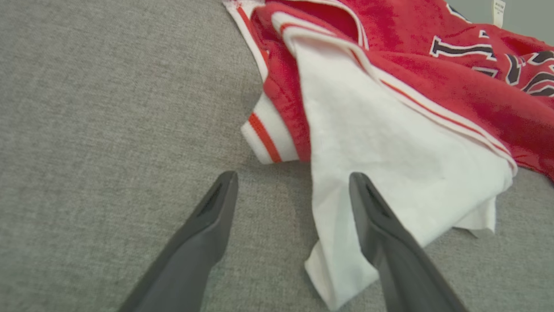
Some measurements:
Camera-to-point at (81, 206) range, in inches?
3.7 in
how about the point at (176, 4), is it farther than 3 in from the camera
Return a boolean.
true
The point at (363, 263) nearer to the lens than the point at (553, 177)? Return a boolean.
true
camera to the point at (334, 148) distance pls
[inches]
4.1 in
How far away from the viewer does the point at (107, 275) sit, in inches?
3.4 in
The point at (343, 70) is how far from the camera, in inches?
4.3 in
